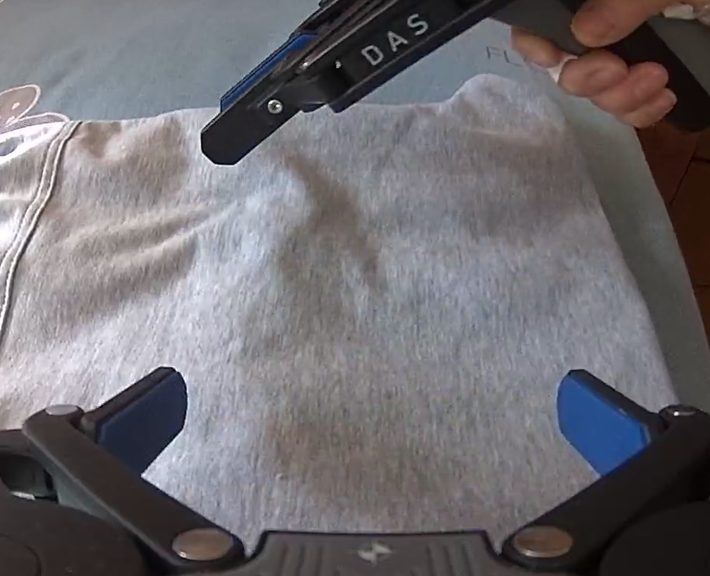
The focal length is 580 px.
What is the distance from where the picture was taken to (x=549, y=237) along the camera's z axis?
23.6cm

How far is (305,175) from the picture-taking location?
0.23 meters

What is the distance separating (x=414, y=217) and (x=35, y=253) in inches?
5.86

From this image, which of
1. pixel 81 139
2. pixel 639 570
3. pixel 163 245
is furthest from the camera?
pixel 81 139

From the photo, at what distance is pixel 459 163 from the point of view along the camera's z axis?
0.830 ft

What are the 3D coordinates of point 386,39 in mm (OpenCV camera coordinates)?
(9, -70, 153)

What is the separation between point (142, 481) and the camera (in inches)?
3.01

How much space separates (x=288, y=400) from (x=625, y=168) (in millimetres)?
248

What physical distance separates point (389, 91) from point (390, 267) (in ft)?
0.55

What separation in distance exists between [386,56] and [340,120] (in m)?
0.11

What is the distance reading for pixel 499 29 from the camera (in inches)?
16.61

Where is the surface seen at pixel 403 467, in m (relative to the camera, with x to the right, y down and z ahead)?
(0.014, 0.052, 0.162)

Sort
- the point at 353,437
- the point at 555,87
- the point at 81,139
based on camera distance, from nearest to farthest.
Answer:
the point at 353,437 < the point at 81,139 < the point at 555,87

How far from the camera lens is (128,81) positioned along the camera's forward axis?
341 mm

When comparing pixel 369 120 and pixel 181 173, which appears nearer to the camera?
pixel 181 173

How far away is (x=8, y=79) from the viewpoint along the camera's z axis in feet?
1.13

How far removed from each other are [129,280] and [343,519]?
0.342 ft

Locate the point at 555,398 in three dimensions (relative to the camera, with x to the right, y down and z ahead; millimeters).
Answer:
(67, 38, 184)

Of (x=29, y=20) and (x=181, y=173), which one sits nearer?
(x=181, y=173)

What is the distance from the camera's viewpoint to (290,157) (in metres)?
0.24

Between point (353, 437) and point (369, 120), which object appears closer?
point (353, 437)

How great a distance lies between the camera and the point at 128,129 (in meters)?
0.23

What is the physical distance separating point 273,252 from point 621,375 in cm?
13.3
